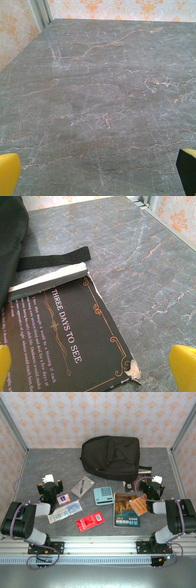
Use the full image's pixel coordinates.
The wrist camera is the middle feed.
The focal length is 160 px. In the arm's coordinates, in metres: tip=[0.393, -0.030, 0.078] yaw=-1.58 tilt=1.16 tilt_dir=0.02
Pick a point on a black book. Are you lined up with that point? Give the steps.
Black book: pixel (67, 343)
Spot straight below the gripper: (94, 375)
Gap right in the image ≈ -0.025 m
Gap up in the image ≈ 0.028 m
Image right, in the arm's axes = (cos(yaw), sin(yaw)) = (cos(-1.58), sin(-1.58)) = (-0.009, -1.000)
Image up, in the arm's axes = (-sin(yaw), cos(yaw)) = (1.000, -0.009)
Move = gap right · image right + gap up · image up = -0.025 · (-0.009, -1.000) + 0.028 · (1.000, -0.009) = (0.028, 0.025) m
Goal = tip + move = (0.393, -0.030) + (0.028, 0.025) = (0.421, -0.005) m
Distance to move = √(0.028² + 0.025²) = 0.038 m
Lined up (within 0.02 m)? 0.038 ≥ 0.02, so no
